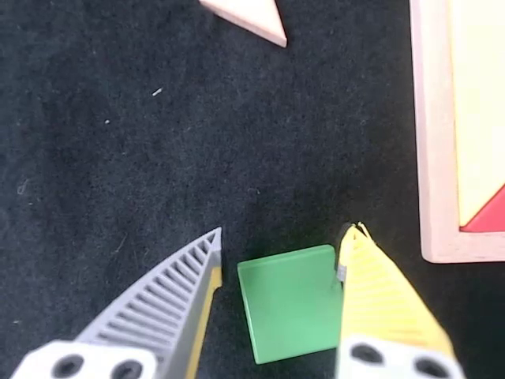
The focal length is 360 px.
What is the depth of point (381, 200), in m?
0.132
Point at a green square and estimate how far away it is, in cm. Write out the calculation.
Pixel: (288, 300)
Edge pixels: (284, 253), (305, 354)
Size in pixels = √((305 − 284)² + (354 − 253)²) = 103 px
True size ≈ 3.5 cm
Depth = focal length × true size ÷ size in pixels = 360 × 3.5 ÷ 103 = 12.2 cm
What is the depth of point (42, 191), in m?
0.136
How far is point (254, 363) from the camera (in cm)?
13.6
